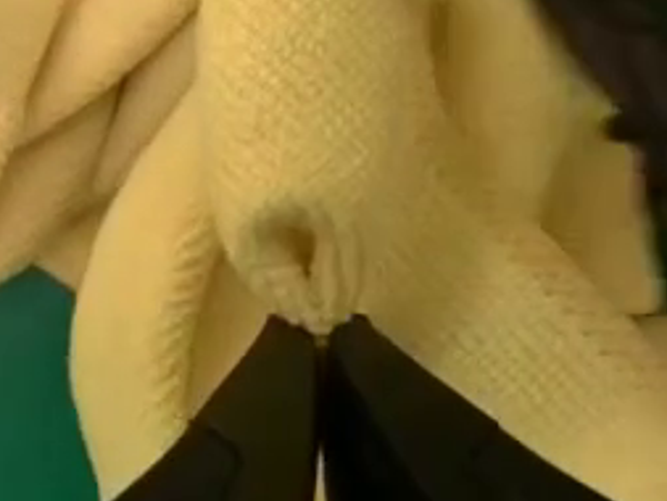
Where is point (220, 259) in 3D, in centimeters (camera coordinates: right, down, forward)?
(-1.5, 0.1, 11.3)

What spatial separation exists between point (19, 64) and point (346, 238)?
0.06 metres

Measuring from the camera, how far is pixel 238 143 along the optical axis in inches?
3.75

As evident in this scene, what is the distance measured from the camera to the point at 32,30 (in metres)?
0.12

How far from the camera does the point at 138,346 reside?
115mm

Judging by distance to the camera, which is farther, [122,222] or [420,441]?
[122,222]

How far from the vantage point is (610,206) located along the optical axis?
13.6 centimetres

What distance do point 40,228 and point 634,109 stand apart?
90mm

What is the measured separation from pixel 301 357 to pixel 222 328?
28 mm

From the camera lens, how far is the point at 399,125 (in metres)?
0.10

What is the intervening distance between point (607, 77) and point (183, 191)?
2.22 inches

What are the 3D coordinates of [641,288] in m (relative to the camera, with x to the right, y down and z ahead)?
(0.047, 0.006, 0.140)

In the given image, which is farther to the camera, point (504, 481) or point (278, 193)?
point (278, 193)

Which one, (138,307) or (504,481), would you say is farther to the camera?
(138,307)

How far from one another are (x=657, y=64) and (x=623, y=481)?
0.06 m

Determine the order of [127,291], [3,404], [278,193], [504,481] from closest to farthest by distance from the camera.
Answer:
[504,481]
[278,193]
[127,291]
[3,404]

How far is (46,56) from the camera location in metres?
0.13

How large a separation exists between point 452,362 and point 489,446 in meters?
0.05

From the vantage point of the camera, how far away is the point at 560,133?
0.420 feet

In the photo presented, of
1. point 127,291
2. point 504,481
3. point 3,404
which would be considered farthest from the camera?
point 3,404

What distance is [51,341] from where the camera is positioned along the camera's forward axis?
16.2 centimetres

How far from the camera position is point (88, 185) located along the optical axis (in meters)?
0.14

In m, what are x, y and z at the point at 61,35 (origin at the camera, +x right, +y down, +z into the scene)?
(-0.043, -0.034, 0.129)
